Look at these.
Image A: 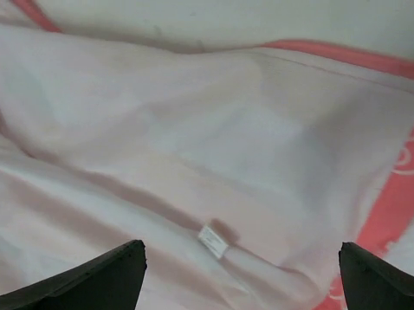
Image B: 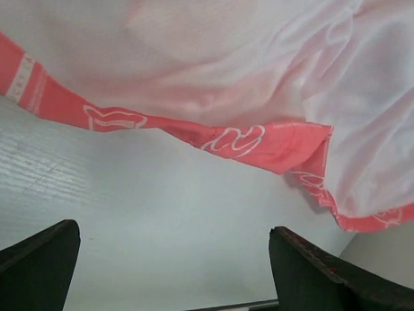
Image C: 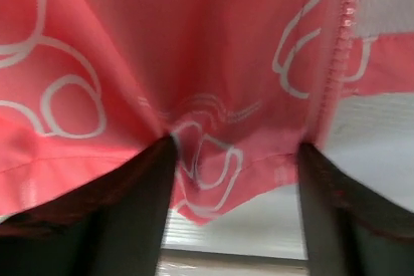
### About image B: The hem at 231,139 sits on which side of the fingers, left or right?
right

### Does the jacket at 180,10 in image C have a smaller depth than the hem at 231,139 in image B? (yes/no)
yes

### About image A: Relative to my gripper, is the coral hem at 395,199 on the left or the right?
right

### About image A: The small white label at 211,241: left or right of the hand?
left

